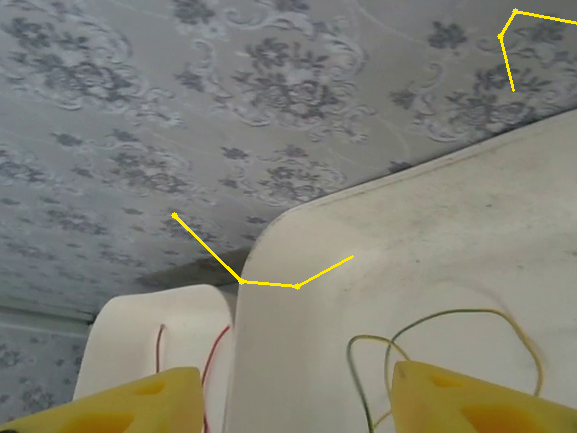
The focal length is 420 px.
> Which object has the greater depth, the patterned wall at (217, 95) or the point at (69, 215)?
point at (69, 215)
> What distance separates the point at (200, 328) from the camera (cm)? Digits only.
42.7
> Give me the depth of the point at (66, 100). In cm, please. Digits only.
18.7
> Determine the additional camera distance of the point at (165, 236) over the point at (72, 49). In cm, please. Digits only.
18.0
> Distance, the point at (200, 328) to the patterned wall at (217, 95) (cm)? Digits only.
30.4
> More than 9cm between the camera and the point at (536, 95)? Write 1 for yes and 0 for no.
1
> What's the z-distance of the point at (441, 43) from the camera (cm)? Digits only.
14.6
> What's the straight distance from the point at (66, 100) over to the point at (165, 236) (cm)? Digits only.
16.6
